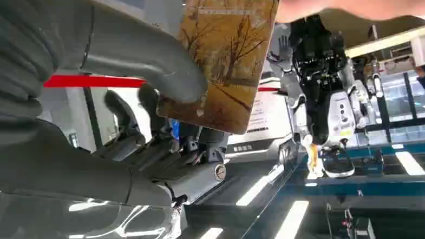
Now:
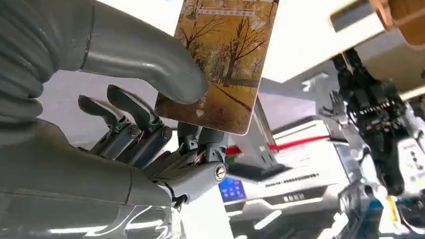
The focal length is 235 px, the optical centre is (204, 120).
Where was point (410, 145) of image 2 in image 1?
[341, 98]
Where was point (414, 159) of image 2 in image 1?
[342, 112]
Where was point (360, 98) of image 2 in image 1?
[307, 47]
